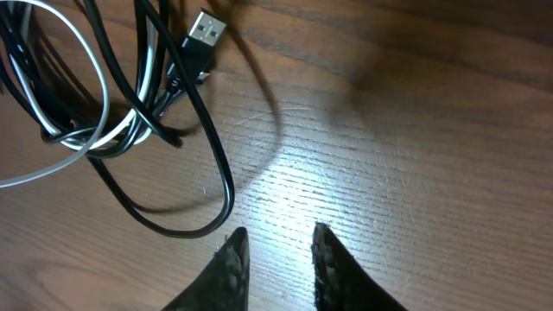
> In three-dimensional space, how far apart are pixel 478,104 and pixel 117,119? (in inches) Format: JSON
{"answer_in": 7.7}
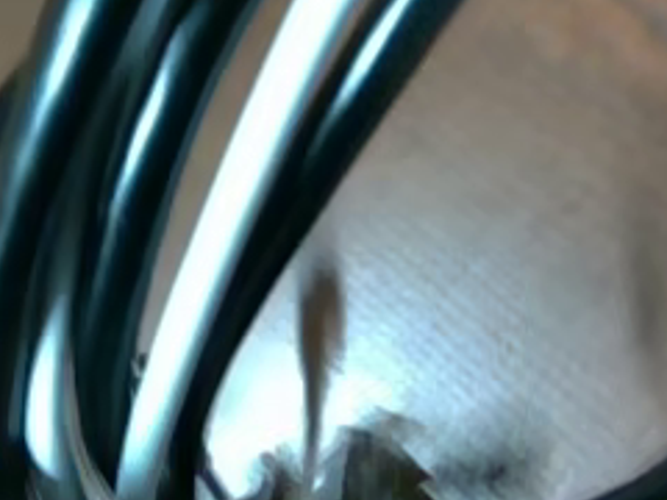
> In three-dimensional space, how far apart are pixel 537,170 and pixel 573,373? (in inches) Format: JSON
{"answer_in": 1.8}
